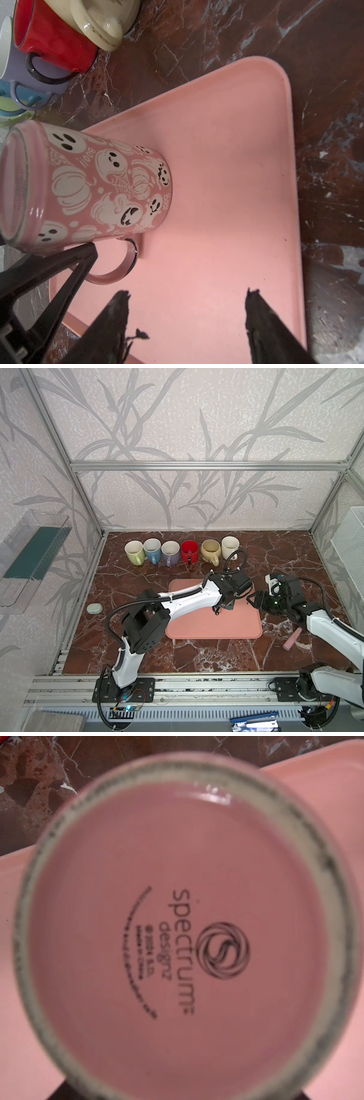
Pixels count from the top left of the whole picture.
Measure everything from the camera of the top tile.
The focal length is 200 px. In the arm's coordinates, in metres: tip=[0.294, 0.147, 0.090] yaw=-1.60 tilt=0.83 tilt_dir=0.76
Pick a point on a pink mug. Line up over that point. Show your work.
Pink mug: pixel (95, 182)
Spot straight below the gripper: (249, 261)
Gap right in the image ≈ -0.075 m
Gap up in the image ≈ 0.055 m
Image right, in the arm's axes = (cos(yaw), sin(yaw)) = (cos(-1.60), sin(-1.60)) = (-0.029, -1.000)
Image up, in the arm's axes = (-sin(yaw), cos(yaw)) = (1.000, -0.029)
Move = gap right * image right + gap up * image up = -0.075 * (-0.029, -1.000) + 0.055 * (1.000, -0.029) = (0.057, 0.073) m
Target = tip + move = (0.294, 0.147) + (0.057, 0.073) = (0.351, 0.220) m
Length of the move = sqrt(0.057^2 + 0.073^2) = 0.093 m
Already lined up (within 0.02 m)? 0.093 >= 0.02, so no
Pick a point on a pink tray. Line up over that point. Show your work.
Pink tray: pixel (215, 157)
Spot straight below the gripper: (249, 261)
Gap right in the image ≈ -0.028 m
Gap up in the image ≈ 0.079 m
Image right, in the arm's axes = (cos(yaw), sin(yaw)) = (cos(-1.60), sin(-1.60)) = (-0.029, -1.000)
Image up, in the arm's axes = (-sin(yaw), cos(yaw)) = (1.000, -0.029)
Move = gap right * image right + gap up * image up = -0.028 * (-0.029, -1.000) + 0.079 * (1.000, -0.029) = (0.080, 0.026) m
Target = tip + move = (0.294, 0.147) + (0.080, 0.026) = (0.374, 0.173) m
Length of the move = sqrt(0.080^2 + 0.026^2) = 0.084 m
Already lined up (within 0.02 m)? 0.084 >= 0.02, so no
